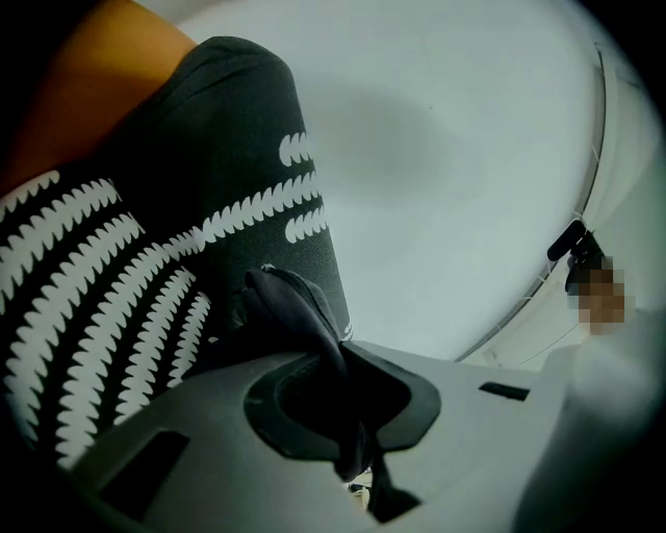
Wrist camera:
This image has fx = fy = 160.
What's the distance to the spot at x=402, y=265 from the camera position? 50.5 cm.
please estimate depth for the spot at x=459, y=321 94.4 cm.
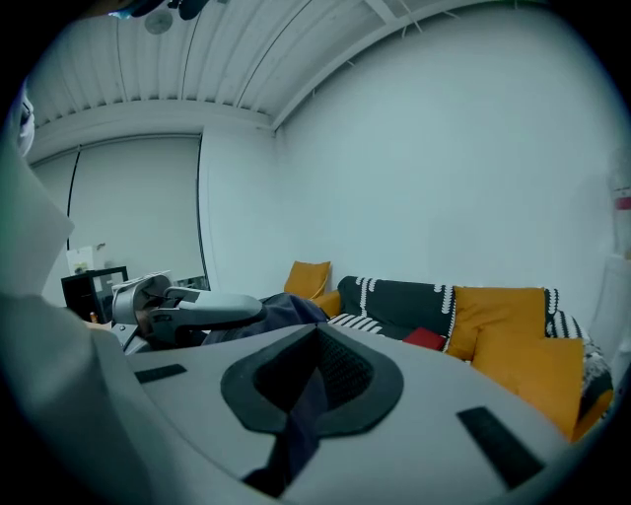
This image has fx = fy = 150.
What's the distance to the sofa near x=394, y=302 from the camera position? 96.5 cm.
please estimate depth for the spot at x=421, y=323 80.7 cm.
